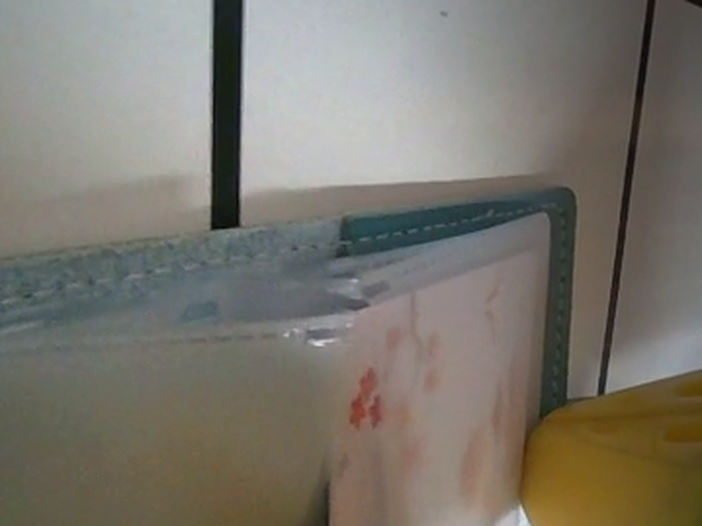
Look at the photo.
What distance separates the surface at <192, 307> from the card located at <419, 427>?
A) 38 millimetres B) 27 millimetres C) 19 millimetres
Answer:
A) 38 millimetres
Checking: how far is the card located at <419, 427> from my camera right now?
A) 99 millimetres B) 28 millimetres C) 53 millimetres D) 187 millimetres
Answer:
A) 99 millimetres
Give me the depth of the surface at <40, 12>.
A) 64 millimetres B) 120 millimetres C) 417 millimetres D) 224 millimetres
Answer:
A) 64 millimetres
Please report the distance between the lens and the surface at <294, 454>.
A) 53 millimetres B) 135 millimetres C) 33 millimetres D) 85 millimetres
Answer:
D) 85 millimetres
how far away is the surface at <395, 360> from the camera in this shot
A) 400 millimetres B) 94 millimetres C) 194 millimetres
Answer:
B) 94 millimetres
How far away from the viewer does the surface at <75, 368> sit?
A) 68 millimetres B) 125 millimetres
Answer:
A) 68 millimetres
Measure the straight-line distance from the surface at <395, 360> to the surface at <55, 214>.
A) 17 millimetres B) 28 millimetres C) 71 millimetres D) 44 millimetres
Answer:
D) 44 millimetres
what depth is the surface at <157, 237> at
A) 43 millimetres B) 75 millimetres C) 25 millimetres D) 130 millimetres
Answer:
B) 75 millimetres
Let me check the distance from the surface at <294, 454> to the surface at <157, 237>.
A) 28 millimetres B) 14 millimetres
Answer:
A) 28 millimetres
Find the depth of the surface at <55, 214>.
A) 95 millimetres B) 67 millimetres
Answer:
B) 67 millimetres
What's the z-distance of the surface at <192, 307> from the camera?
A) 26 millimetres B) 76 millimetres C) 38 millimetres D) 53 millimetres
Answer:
B) 76 millimetres
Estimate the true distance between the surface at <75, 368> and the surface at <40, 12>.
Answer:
30 millimetres
